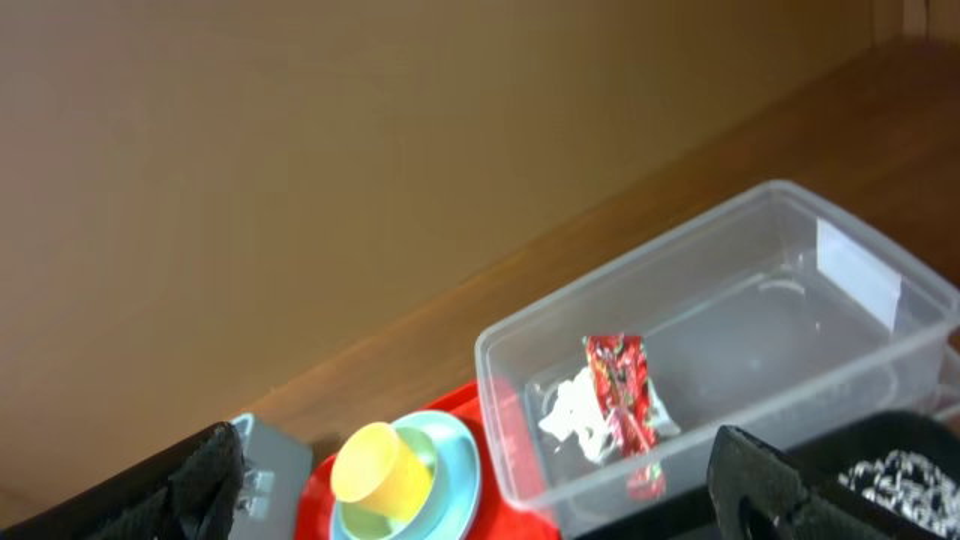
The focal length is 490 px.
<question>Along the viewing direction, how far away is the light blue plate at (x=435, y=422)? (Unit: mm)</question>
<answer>545 mm.</answer>
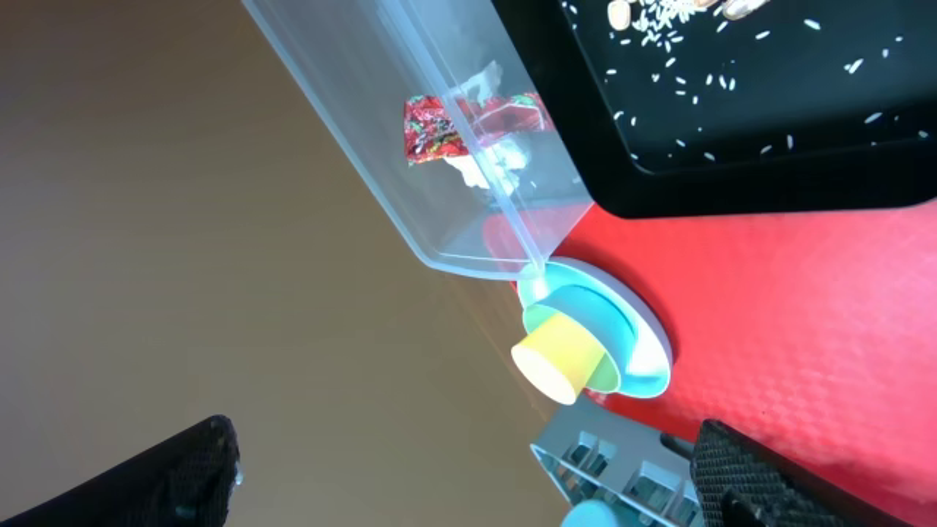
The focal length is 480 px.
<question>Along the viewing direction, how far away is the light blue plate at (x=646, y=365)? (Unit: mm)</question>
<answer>463 mm.</answer>
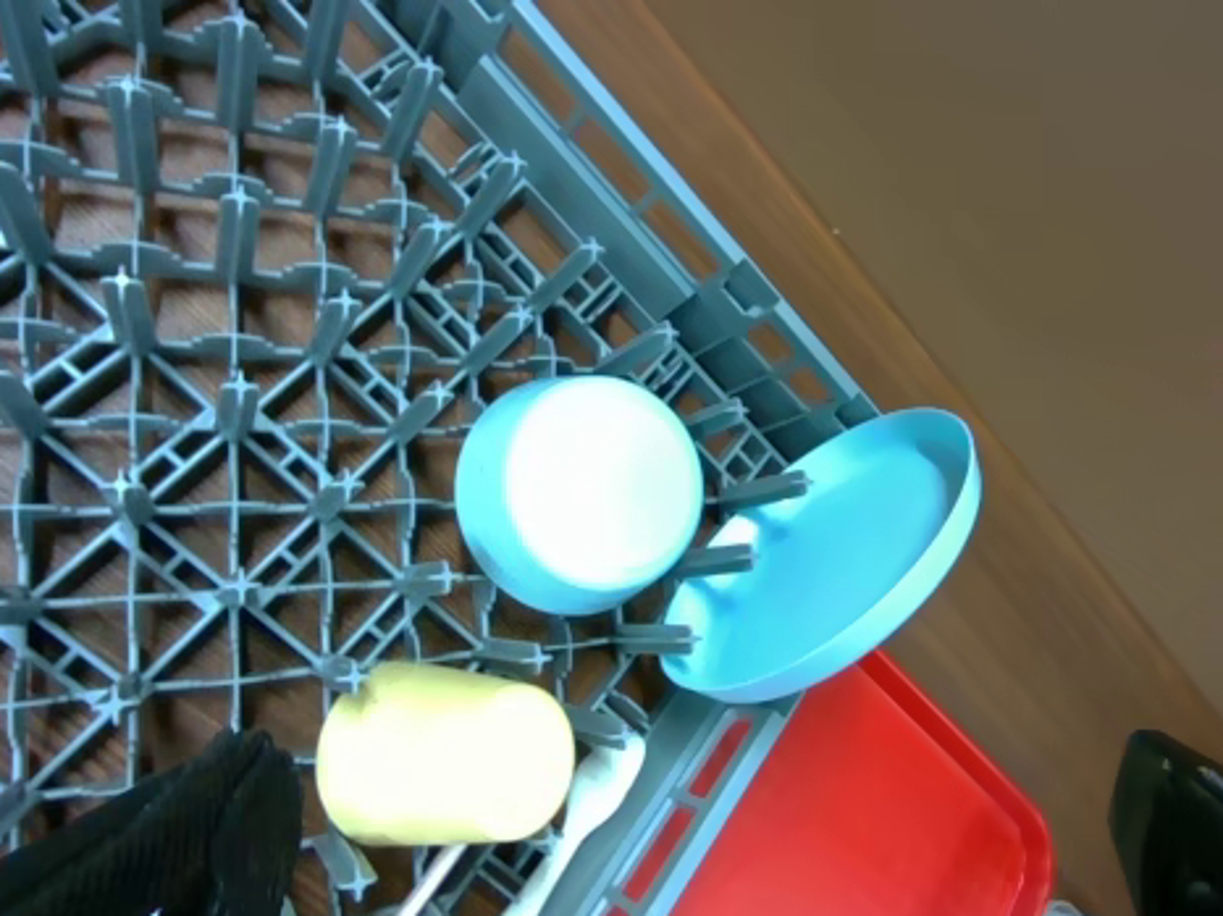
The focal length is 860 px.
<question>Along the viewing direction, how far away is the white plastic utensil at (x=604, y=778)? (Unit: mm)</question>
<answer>420 mm.</answer>
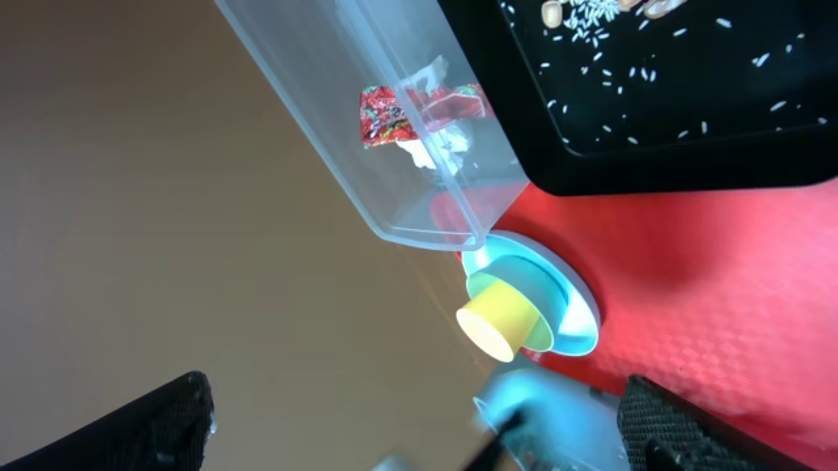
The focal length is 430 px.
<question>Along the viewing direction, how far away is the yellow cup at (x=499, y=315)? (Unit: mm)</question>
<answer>433 mm.</answer>
